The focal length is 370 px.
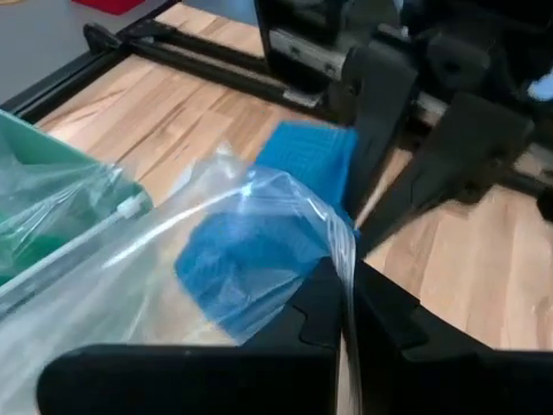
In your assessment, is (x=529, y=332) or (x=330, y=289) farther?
(x=529, y=332)

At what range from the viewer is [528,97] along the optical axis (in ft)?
0.463

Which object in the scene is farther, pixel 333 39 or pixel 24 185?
pixel 24 185

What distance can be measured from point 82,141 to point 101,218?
0.273 m

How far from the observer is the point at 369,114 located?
0.149 meters

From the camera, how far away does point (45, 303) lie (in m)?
0.249

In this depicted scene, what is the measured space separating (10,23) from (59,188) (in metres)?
2.311

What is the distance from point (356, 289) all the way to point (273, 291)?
0.120 feet

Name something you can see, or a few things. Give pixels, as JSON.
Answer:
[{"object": "clear bag", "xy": [143, 248]}]

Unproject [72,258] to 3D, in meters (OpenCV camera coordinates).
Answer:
(-0.133, 0.034, 0.249)

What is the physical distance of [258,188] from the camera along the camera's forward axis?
126 millimetres

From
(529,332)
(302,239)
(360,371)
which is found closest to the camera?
(360,371)

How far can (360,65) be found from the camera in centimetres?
15.0

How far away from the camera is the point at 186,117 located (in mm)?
532

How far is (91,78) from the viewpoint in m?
0.569

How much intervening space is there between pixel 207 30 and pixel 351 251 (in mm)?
654

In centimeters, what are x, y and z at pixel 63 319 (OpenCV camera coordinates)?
(-14.6, 7.8, 26.2)

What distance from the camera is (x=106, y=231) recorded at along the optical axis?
0.262 metres
